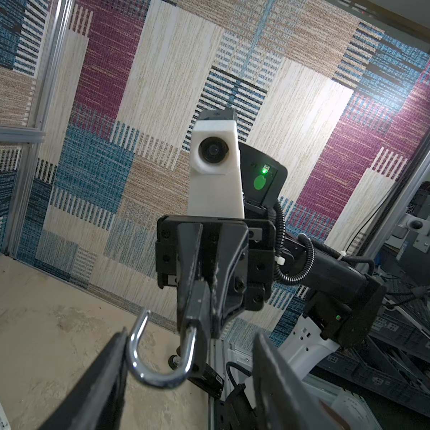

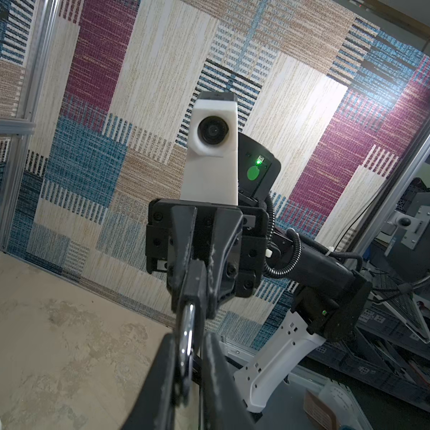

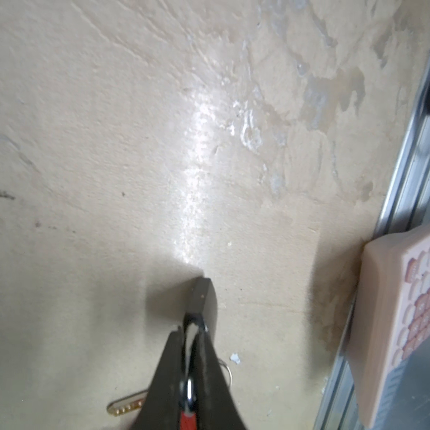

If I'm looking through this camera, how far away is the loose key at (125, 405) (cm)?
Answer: 12.7
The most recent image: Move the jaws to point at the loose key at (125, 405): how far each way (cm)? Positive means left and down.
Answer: +3.3, +5.7
